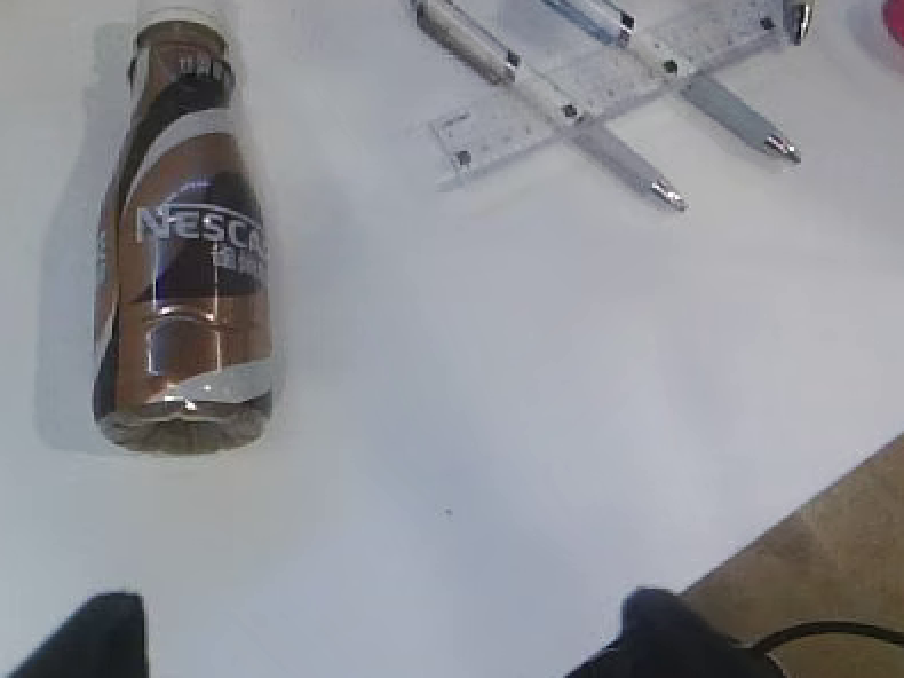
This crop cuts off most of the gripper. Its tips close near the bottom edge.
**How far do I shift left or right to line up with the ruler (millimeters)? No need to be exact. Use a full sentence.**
Compared with the fingertips, the ruler sits off to the side by 44 mm to the right.

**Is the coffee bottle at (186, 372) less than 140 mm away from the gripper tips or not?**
No.

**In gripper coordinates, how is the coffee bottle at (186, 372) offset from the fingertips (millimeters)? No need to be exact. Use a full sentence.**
In the gripper frame, the offset from the fingertips to the coffee bottle at (186, 372) is 58 mm to the left, 50 mm down and 221 mm forward.

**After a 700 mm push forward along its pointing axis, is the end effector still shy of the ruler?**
No.

